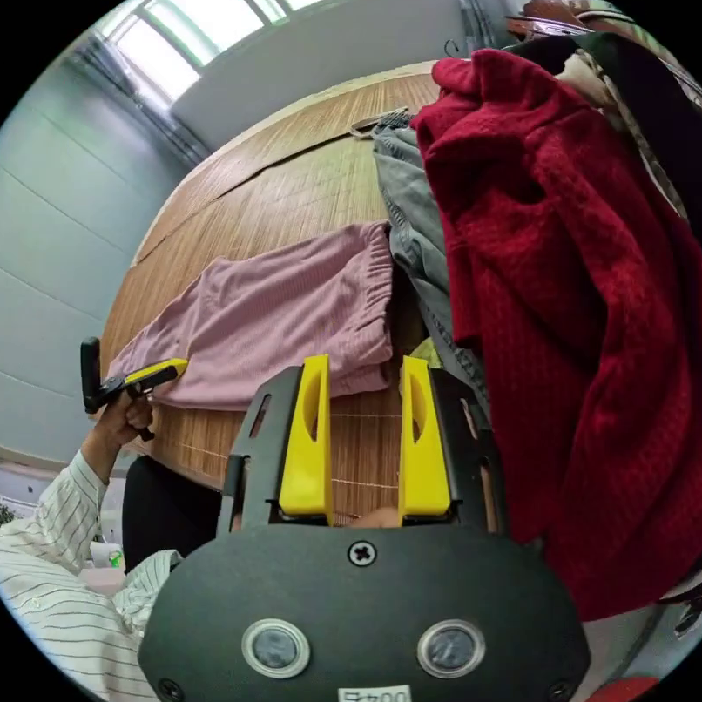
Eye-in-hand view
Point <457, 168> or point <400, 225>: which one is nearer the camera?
point <457, 168>
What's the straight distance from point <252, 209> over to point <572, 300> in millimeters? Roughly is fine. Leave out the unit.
823
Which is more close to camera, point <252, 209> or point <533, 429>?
point <533, 429>
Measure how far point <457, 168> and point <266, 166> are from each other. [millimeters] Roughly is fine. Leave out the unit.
907
